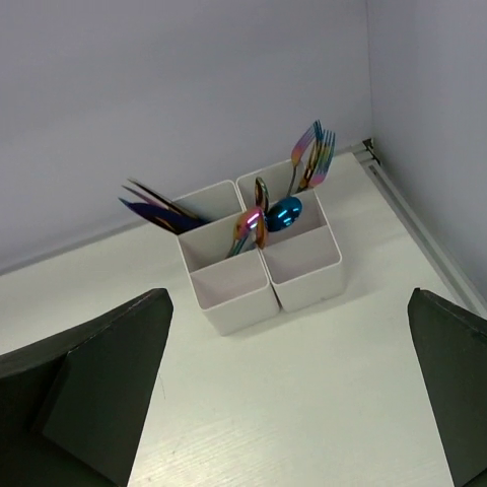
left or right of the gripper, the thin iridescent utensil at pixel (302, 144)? right
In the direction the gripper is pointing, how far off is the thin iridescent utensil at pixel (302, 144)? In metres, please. 0.355 metres
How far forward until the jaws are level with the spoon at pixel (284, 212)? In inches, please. 10.3 inches
